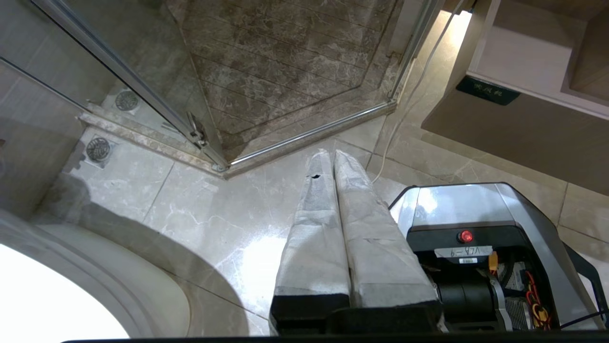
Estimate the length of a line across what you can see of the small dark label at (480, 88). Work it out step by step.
Real size ≈ 9.5 cm
Edge pixels: (459, 82), (514, 99)
Apparent size = √((514 − 459)² + (99 − 82)²) = 58 px
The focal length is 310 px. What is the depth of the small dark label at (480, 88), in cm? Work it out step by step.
Distance = focal length × real size / apparent size = 310 × 9.5 / 58 = 50.8 cm
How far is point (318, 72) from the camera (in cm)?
102.1
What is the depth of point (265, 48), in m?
1.054
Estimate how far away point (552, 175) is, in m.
0.729
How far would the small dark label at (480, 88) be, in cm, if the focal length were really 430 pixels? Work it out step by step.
Distance = focal length × real size / apparent size = 430 × 9.5 / 58 = 70.4 cm
